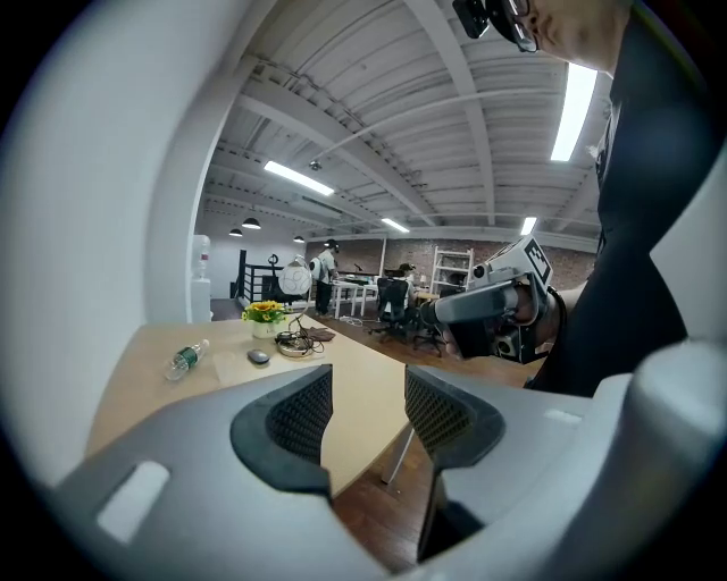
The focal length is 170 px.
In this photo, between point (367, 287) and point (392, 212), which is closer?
point (367, 287)

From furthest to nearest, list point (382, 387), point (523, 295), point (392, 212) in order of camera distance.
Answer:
1. point (392, 212)
2. point (382, 387)
3. point (523, 295)

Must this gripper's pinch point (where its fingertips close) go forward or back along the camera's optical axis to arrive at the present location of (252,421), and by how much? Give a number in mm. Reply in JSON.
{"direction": "back", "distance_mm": 68}

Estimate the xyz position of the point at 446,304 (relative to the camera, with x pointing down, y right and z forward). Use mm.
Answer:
(17, 78, 154)

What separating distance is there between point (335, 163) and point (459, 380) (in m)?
3.504

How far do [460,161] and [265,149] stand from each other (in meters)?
3.143

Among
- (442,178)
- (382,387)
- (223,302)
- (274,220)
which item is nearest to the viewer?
(382,387)

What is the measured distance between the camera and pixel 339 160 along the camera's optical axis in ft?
8.408

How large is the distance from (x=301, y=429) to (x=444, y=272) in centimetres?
507.4

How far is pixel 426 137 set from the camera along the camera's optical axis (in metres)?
1.782

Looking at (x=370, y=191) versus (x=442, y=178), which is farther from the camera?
(x=370, y=191)

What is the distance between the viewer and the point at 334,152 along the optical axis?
193.2cm

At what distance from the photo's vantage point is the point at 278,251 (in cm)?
549.3

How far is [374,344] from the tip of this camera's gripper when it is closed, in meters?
2.584

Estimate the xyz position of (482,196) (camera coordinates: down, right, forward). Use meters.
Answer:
(-1.853, 2.403, 2.885)

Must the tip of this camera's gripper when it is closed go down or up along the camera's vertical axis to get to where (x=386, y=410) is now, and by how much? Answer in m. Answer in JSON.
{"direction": "down", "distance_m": 0.295}

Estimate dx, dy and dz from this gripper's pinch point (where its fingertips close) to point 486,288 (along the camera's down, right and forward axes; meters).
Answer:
(-0.051, 0.115, 0.043)

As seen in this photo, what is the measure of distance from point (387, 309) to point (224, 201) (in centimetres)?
580.9

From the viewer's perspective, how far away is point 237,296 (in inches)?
143.50

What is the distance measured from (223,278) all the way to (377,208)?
525.6 cm

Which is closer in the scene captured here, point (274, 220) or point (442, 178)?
point (442, 178)

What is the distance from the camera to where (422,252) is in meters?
4.909

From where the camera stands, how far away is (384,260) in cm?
535.5

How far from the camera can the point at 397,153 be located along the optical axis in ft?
7.385

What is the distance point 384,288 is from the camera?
9.137ft

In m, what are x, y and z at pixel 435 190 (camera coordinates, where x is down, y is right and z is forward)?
(-2.028, 1.474, 3.161)

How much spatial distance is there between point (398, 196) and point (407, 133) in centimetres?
141.9
